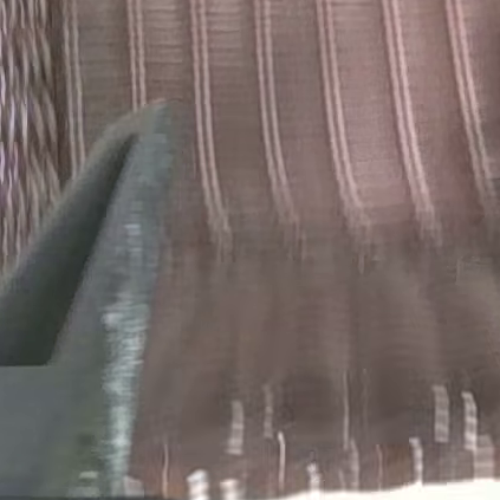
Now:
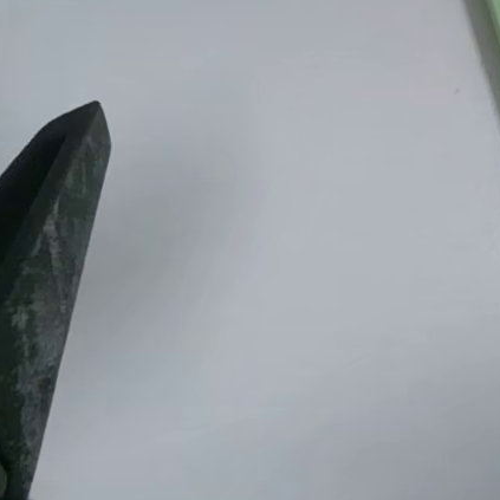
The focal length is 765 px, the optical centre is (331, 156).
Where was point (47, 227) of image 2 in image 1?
on the gripper
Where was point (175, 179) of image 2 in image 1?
out of view
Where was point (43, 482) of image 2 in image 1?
out of view
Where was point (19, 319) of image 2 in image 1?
on the gripper
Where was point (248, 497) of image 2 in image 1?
out of view
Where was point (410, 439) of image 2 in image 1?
out of view
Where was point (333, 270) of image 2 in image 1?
out of view
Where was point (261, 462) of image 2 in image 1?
out of view
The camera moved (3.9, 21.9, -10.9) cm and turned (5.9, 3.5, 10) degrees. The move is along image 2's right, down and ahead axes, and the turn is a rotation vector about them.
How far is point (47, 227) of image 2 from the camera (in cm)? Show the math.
Match in image 1: it moves with the camera, so can't triangulate
Depth by eye ≈ 10.0 cm
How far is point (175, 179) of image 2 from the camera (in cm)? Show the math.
Match in image 1: out of view, so can't triangulate
Depth by eye ≈ 32.0 cm
